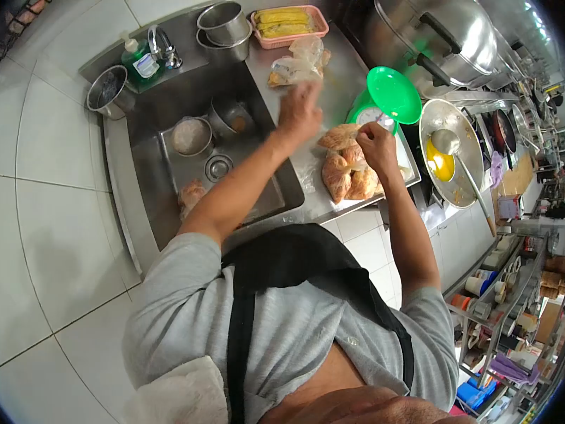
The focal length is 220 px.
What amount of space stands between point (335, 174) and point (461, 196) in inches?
22.65

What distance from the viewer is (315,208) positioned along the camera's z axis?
1.797 feet

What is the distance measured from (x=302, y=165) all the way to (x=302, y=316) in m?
0.418

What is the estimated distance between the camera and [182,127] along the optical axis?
2.111 ft

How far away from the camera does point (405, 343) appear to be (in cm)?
18.9

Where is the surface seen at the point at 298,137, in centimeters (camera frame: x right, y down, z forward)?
(3.1, -14.0, 39.1)

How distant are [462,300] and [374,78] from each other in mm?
1825

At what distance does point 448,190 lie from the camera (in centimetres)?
65.2

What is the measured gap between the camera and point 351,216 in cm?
145.6

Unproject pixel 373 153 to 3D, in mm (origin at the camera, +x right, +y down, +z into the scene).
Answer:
(167, -106, 362)

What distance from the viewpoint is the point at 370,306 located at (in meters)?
0.238

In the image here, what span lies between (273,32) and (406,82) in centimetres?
38.8

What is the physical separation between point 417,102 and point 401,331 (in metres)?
0.537

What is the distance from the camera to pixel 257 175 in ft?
1.262

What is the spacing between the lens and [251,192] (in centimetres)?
38.8

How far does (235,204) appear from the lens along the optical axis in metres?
0.370

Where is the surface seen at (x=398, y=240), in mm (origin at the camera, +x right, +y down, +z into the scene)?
(224, 54, 376)

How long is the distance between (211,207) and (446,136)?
83.3 cm
